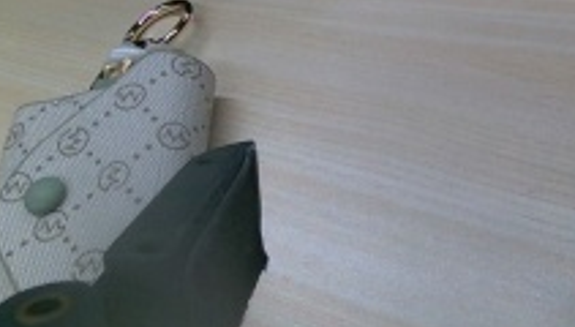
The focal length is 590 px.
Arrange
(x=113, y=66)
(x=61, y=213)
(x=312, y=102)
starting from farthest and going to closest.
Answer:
(x=113, y=66) > (x=312, y=102) > (x=61, y=213)

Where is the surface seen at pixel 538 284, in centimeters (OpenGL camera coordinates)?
(5.8, -2.8, -13.0)

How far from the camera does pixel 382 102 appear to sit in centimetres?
17.1

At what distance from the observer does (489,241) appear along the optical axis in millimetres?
140

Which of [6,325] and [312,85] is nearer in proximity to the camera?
[6,325]

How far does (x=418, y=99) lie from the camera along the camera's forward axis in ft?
0.547

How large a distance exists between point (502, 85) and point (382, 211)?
0.160 ft

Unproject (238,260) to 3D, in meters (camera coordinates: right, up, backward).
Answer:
(-0.007, -0.014, -0.090)

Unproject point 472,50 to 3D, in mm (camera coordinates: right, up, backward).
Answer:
(54, 33, -167)

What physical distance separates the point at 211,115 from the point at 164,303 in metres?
0.117

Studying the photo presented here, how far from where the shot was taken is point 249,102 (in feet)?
0.623

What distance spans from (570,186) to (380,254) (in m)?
0.051

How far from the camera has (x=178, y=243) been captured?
73 millimetres

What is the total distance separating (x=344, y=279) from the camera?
0.150m

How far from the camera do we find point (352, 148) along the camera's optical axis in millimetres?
167

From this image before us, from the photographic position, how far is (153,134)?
6.46 inches

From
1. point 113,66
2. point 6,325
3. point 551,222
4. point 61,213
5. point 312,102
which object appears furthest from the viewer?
point 113,66

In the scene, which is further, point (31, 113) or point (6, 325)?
point (31, 113)

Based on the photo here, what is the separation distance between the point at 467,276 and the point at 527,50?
69 mm

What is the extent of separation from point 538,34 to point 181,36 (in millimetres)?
120

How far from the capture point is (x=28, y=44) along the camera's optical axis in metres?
0.246

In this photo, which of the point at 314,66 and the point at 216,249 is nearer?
the point at 216,249

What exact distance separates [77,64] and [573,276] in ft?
0.601
